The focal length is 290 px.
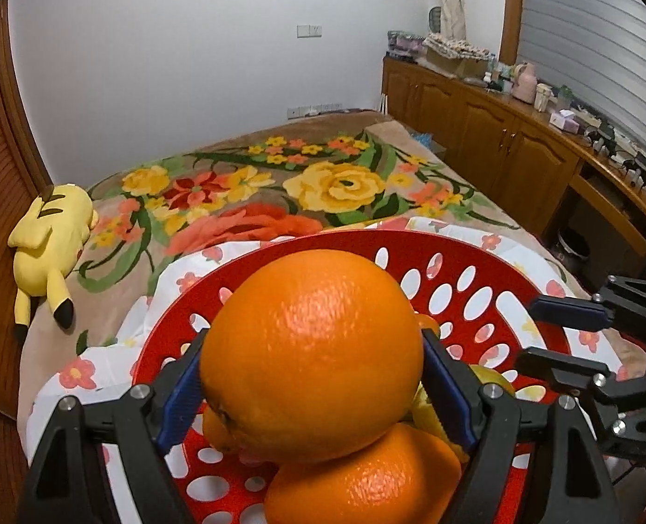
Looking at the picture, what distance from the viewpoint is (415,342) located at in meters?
0.088

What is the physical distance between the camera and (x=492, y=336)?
175 millimetres

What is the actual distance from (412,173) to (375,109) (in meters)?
1.410

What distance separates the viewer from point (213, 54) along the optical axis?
1294mm

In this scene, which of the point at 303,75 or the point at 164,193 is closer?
the point at 164,193

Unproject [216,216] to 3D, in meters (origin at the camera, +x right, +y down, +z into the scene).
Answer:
(-0.309, -0.131, 0.783)

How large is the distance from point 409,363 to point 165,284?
0.530 metres

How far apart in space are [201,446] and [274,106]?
2.011 m

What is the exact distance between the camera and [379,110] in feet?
6.545

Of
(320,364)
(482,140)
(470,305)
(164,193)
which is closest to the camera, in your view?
(320,364)

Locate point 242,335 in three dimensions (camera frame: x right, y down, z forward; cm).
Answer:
(-2.2, 2.1, 7.6)

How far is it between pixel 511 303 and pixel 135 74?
1979mm

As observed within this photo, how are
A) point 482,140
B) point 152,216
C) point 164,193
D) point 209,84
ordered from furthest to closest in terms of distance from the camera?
1. point 209,84
2. point 482,140
3. point 164,193
4. point 152,216

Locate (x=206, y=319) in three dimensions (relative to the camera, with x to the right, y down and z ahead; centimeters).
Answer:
(-7.4, 3.7, 16.8)

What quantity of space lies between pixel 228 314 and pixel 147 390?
0.037m

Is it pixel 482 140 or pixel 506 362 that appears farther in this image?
pixel 482 140

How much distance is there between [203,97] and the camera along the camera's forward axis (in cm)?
147.9

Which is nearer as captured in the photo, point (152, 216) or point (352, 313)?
point (352, 313)

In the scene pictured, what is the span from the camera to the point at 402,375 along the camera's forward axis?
80mm

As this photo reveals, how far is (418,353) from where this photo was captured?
0.288 feet

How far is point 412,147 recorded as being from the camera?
110.3 cm

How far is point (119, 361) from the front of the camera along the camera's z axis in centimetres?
31.6

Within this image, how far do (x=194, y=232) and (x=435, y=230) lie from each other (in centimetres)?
61.5
